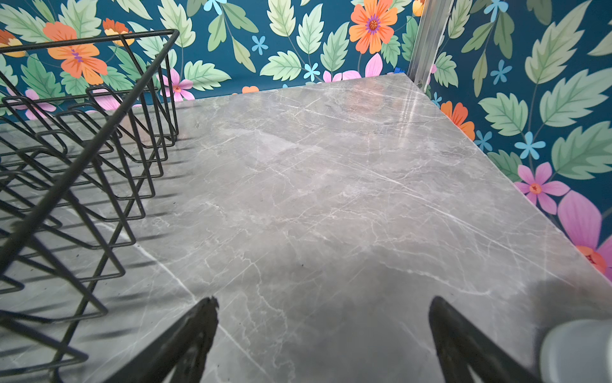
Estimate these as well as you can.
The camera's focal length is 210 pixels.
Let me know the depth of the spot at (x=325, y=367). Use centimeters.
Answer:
Its depth is about 14.2 cm.
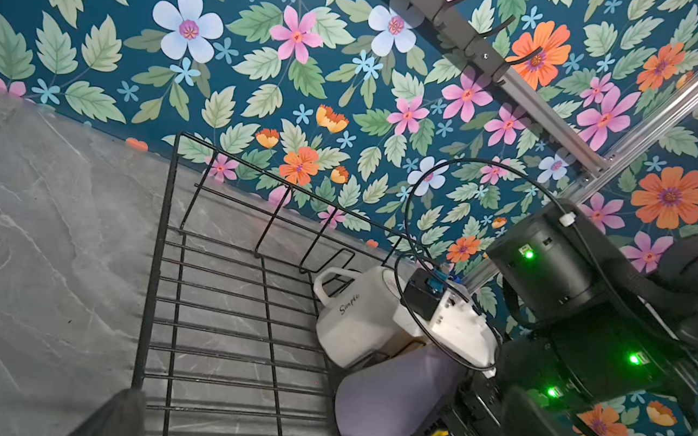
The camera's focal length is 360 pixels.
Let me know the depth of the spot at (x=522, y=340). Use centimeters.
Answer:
Its depth is about 31.0 cm.
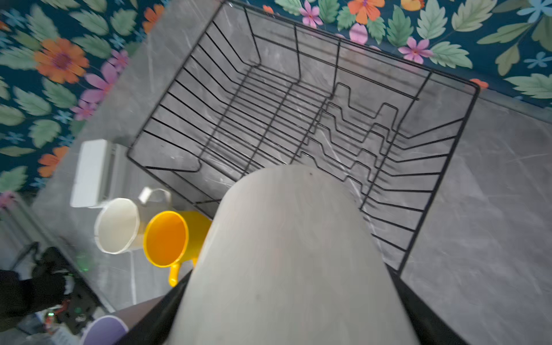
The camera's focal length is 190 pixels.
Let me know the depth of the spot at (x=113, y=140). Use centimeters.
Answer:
Its depth is about 50.1 cm.
